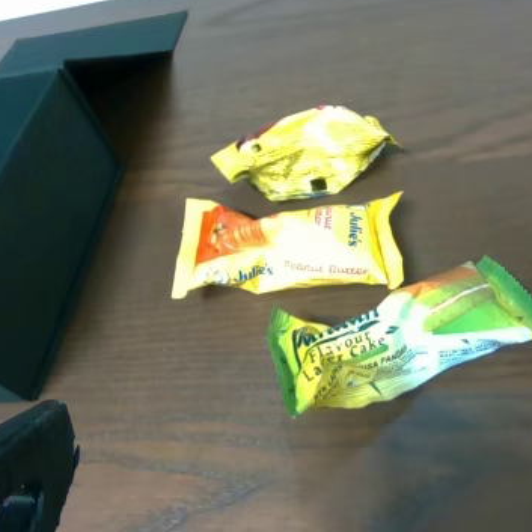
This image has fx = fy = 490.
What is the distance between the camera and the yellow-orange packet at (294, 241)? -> about 25.6 cm
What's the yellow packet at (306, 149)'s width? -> about 5.2 cm
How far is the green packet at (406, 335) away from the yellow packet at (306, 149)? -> about 13.8 cm
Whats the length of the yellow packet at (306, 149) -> about 8.6 cm
